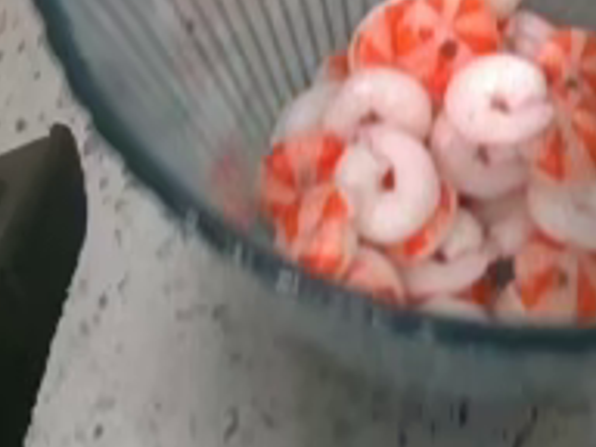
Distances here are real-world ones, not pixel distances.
distance the spot at pixel column 175, row 401 to the spot at pixel column 582, row 113 ... 9 centimeters
depth at the spot at pixel column 560, row 218 ... 14 centimeters
camera depth of the spot at pixel column 184, row 380 ... 18 centimeters
straight-line distance the spot at pixel column 311, row 370 to the spot at pixel column 48, row 206 ... 8 centimeters
depth reading for the spot at pixel column 582, row 113 ... 14 centimeters
